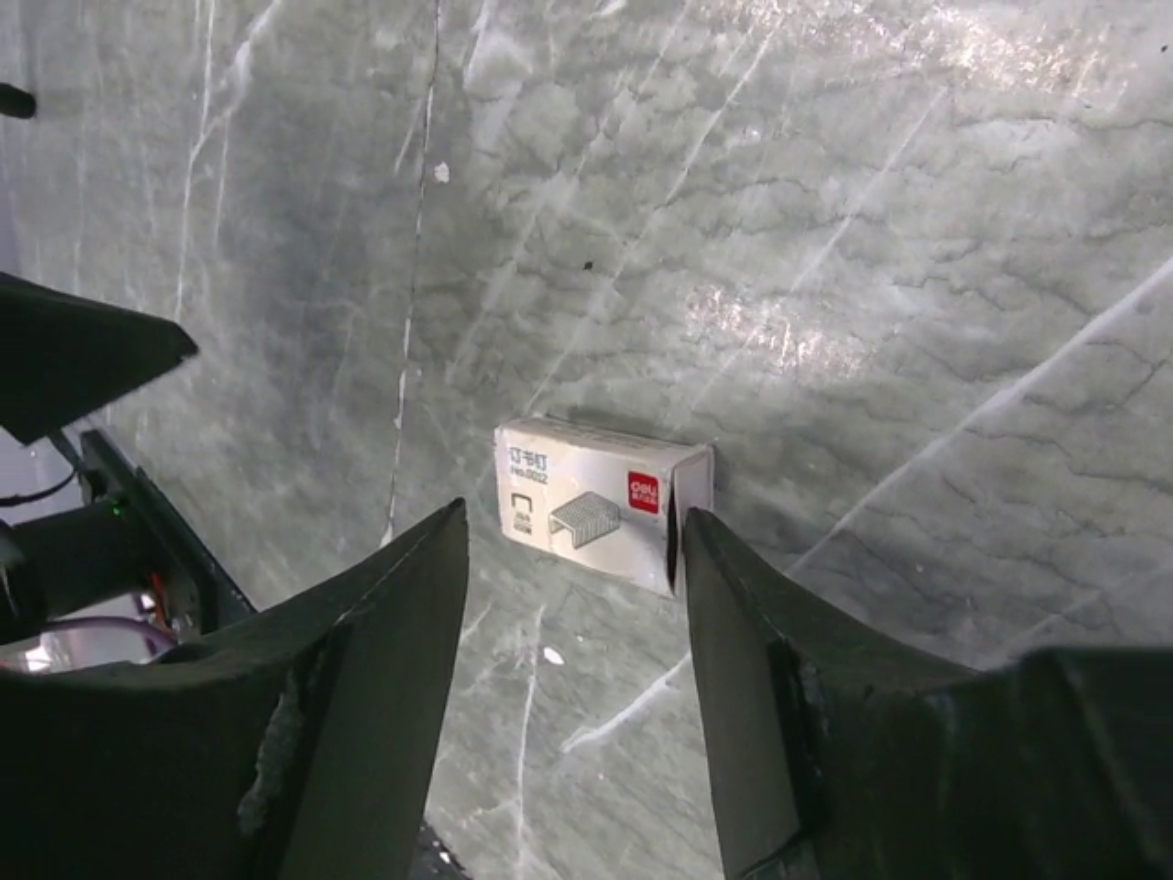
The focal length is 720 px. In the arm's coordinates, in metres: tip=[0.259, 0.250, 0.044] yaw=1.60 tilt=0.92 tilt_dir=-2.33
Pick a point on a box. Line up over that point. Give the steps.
Box: pixel (600, 499)
Spot straight below the gripper: (619, 507)
Gap right in the image ≈ -0.006 m
Gap up in the image ≈ 0.001 m
Image right, in the arm's axes = (cos(yaw), sin(yaw)) = (cos(1.60), sin(1.60)) = (-0.029, 1.000)
Image up, in the arm's axes = (-sin(yaw), cos(yaw)) = (-1.000, -0.029)
Move = gap right × image right + gap up × image up = -0.006 × (-0.029, 1.000) + 0.001 × (-1.000, -0.029) = (-0.001, -0.006) m
Goal = tip + move = (0.259, 0.250) + (-0.001, -0.006) = (0.258, 0.244) m
Length of the move = √((-0.001)² + (-0.006)²) = 0.006 m
Lined up before moving (within 0.02 m)? 0.006 < 0.02, so yes
